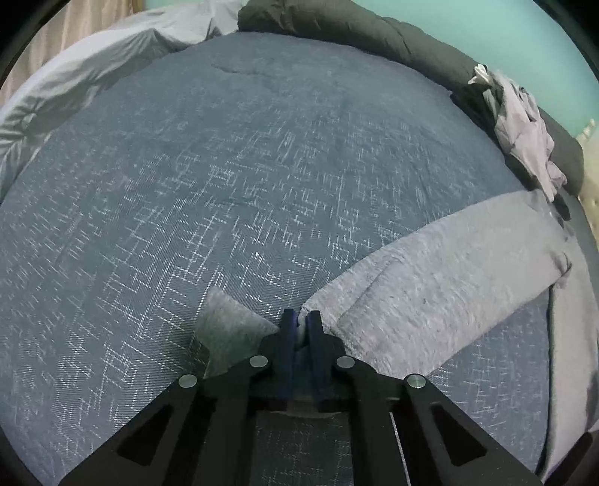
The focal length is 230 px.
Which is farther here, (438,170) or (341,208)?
(438,170)

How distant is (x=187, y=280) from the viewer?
0.406 ft

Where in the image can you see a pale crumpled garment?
[524,131]

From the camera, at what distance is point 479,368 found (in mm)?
128

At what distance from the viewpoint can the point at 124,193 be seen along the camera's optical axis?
14.4cm

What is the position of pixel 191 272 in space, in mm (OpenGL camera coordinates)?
(-64, -11, -127)

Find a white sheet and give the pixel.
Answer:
(75, 75)

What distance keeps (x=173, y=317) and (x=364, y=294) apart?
110 mm

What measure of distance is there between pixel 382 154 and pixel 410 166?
0.117ft

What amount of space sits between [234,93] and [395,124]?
226mm

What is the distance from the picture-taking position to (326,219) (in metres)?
0.163

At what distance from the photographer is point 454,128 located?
0.346 m

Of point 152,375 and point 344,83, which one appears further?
point 344,83

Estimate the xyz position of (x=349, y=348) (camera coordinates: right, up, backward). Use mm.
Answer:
(27, -50, -112)

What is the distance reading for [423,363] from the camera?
116 millimetres

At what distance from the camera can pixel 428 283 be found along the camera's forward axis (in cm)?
13.8

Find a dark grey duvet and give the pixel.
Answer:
(374,33)

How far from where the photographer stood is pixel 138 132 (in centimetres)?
18.3

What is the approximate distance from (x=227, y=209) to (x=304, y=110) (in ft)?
0.581

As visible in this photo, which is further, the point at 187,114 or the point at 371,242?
the point at 187,114
